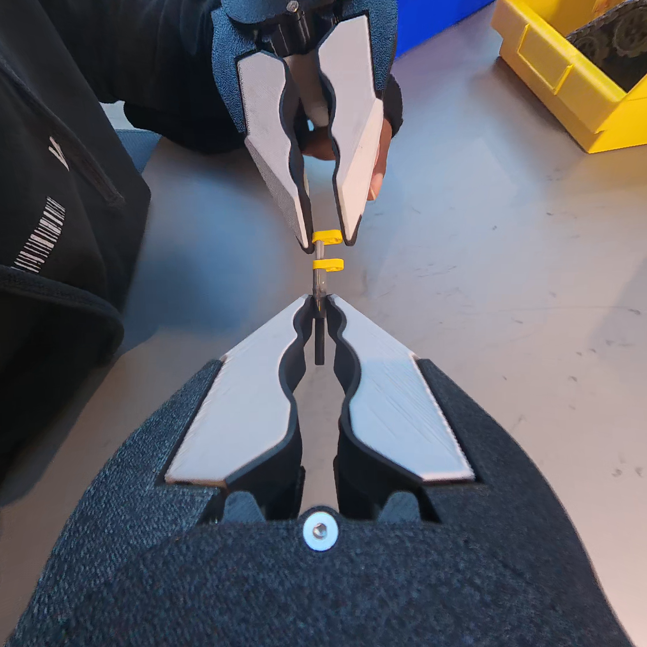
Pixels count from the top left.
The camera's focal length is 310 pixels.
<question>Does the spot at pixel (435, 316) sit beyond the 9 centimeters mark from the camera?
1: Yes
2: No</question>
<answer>1</answer>
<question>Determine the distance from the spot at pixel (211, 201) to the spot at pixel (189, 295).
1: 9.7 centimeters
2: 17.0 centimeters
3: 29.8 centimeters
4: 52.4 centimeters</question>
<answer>1</answer>
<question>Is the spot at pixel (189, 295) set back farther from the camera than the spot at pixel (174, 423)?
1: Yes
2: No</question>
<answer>1</answer>
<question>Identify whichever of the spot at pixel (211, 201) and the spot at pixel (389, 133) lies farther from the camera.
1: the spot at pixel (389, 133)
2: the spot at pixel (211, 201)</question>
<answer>2</answer>
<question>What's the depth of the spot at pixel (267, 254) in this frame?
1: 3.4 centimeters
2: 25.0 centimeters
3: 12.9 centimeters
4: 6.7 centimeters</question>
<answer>2</answer>
